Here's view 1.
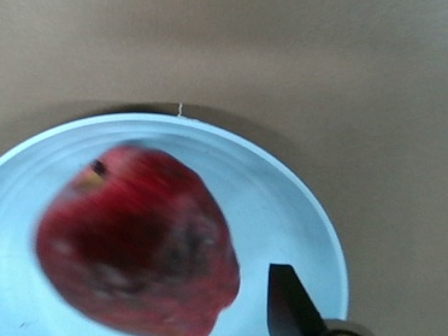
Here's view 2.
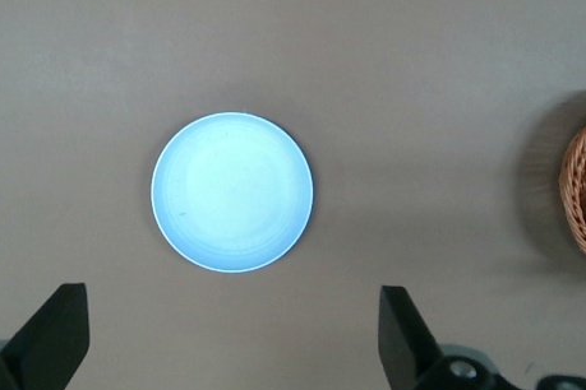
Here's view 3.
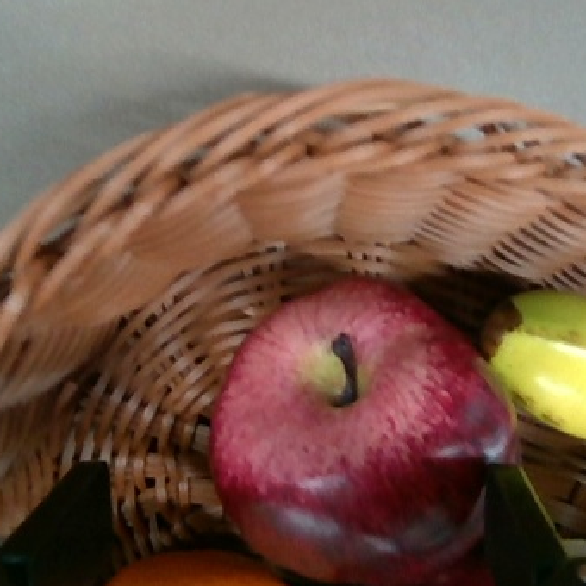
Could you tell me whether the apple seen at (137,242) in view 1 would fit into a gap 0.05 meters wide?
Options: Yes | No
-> No
